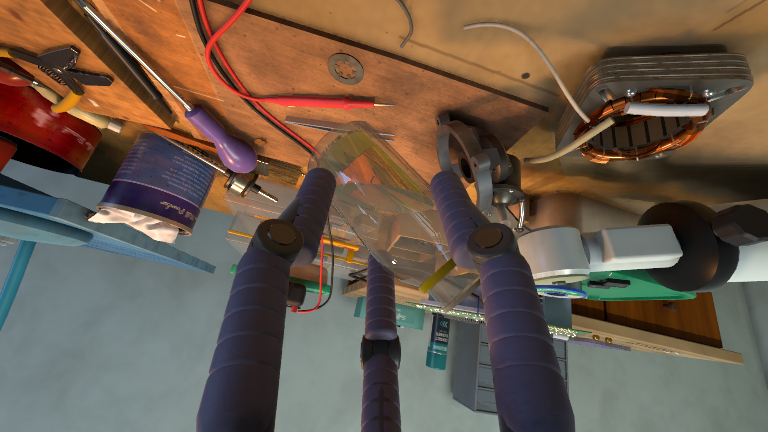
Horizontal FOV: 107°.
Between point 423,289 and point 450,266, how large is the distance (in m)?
0.017

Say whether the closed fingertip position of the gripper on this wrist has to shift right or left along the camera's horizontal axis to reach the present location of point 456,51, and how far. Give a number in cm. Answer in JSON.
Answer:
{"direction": "right", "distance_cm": 4.8}

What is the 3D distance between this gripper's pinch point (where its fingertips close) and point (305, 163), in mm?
259

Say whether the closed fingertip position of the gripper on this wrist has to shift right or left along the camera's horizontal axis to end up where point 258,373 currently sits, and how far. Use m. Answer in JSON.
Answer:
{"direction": "left", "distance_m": 0.024}

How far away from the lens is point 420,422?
109.8 cm

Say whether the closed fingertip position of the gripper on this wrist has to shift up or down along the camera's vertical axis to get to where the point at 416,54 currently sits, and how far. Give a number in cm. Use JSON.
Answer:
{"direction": "up", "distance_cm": 11.3}

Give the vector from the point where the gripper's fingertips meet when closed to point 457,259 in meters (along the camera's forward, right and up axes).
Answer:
(-0.038, 0.024, -0.010)

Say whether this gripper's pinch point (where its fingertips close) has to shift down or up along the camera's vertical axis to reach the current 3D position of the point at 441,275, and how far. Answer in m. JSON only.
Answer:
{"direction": "down", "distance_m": 0.021}

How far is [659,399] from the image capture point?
1.402m

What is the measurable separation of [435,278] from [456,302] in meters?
0.013

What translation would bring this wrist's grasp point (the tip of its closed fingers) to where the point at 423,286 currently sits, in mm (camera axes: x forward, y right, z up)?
(-6, 18, -27)

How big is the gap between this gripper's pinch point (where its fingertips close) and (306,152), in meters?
0.235

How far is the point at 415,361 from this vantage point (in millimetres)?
1159

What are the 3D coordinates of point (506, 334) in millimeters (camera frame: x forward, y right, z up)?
(64, 27, -27)

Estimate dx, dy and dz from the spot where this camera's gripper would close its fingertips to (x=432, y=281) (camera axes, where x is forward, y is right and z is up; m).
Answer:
(-0.010, 0.021, -0.023)

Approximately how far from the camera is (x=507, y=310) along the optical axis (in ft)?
0.222

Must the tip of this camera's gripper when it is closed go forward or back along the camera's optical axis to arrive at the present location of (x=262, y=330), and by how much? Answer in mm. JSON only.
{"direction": "back", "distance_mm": 68}

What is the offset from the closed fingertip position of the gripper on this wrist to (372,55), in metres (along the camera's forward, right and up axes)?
(0.065, -0.007, 0.113)

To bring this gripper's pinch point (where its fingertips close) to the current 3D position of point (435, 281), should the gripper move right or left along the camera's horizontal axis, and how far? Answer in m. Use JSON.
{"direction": "right", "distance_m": 0.022}
